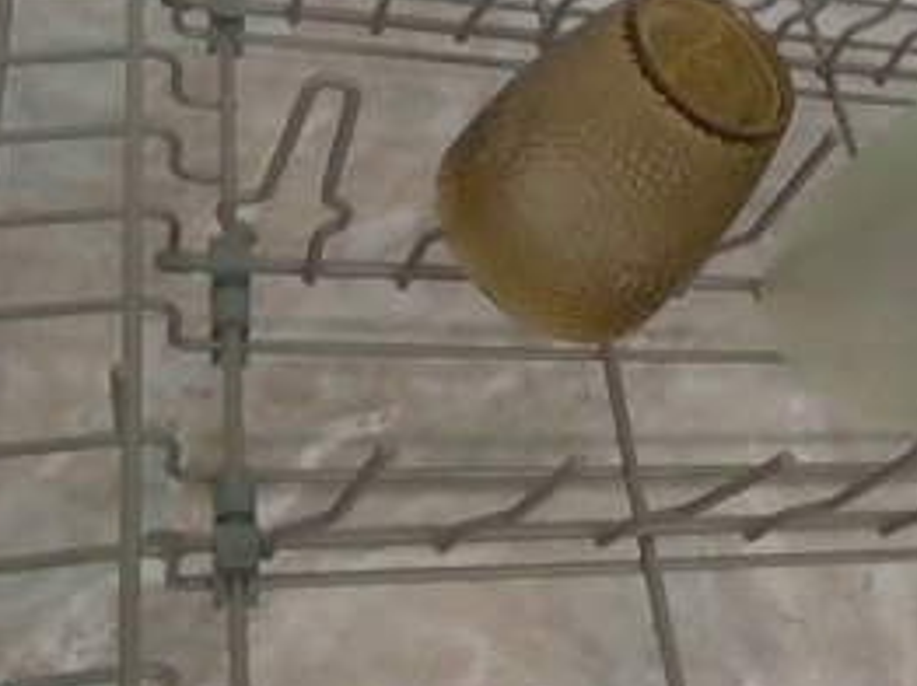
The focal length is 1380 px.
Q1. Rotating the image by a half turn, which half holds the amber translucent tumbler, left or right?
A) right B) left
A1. B

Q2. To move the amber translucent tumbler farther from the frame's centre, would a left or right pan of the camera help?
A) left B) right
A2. A

